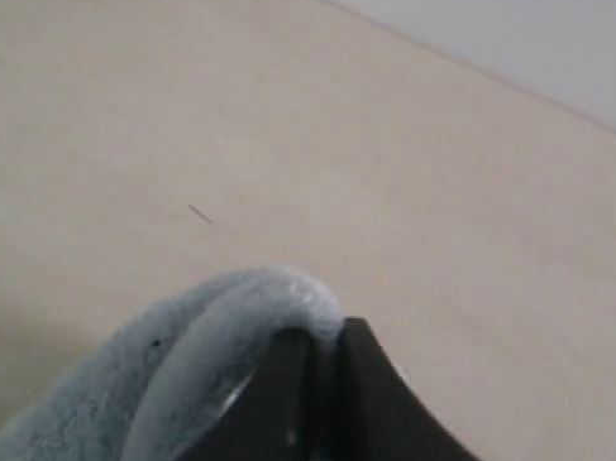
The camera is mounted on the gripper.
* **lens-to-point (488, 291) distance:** 40.0 centimetres.
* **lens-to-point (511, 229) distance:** 43.4 centimetres.
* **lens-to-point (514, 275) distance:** 41.4 centimetres.
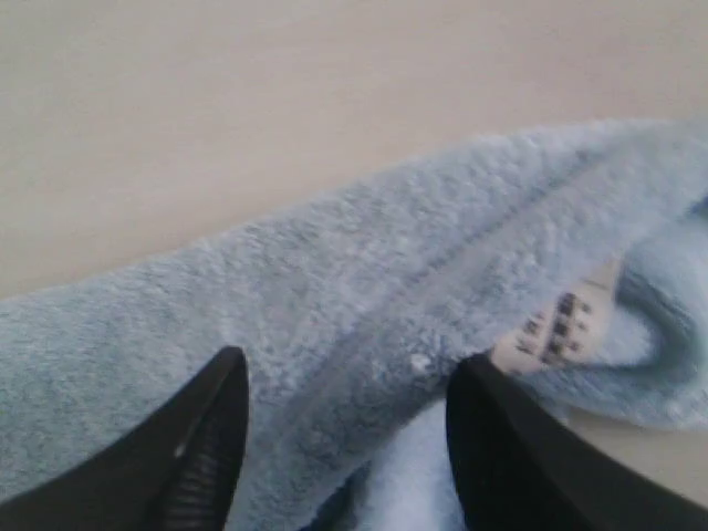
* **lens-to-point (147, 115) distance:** 21.2 centimetres.
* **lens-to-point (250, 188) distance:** 19.0 centimetres.
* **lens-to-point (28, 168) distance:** 22.9 centimetres.
